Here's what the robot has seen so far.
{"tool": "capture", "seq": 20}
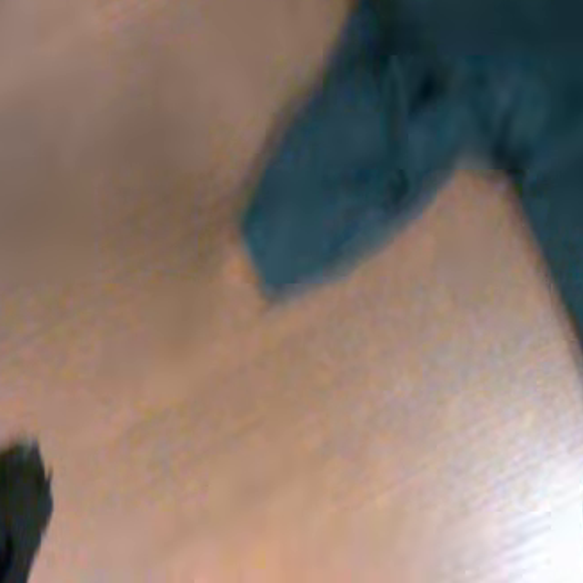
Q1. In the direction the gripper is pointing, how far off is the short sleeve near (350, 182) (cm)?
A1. 14.7 centimeters

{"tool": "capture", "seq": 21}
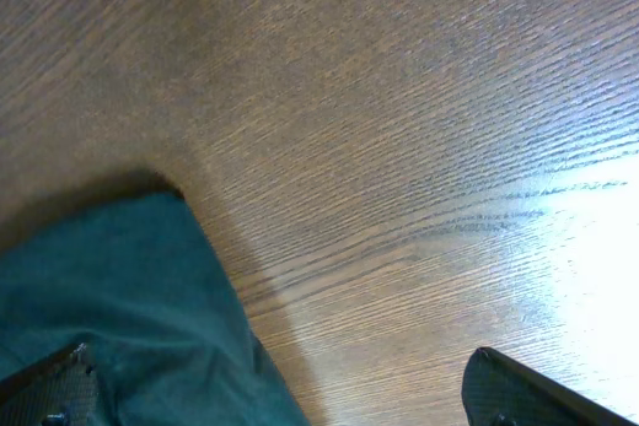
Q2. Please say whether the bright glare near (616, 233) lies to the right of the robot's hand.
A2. Yes

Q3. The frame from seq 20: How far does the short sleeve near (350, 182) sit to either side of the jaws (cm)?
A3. 1.2 centimeters to the right

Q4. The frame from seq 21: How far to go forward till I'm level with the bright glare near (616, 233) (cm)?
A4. 9.7 centimeters

